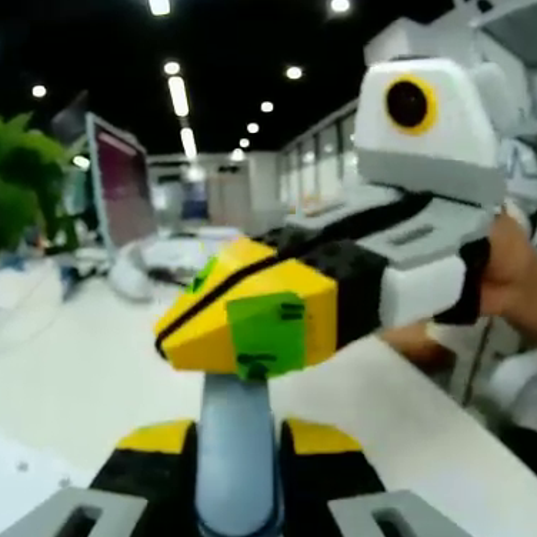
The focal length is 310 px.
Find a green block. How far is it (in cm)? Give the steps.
Position in the image: (269, 330)
Endpoints: (232, 342), (304, 331)
Apparent size = √((304 − 232)² + (342 − 331)²) = 73 px
Physical size ≈ 1.9 cm
Depth = focal length × physical size / apparent size = 310 × 1.9 / 73 = 8.1 cm
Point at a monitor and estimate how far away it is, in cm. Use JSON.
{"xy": [119, 183], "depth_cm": 48.9}
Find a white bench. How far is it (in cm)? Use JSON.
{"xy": [79, 372], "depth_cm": 18.0}
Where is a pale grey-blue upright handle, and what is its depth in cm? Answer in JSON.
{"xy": [239, 466], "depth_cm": 7.1}
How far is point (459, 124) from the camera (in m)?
0.091
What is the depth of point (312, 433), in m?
0.094
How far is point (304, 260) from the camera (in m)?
0.090
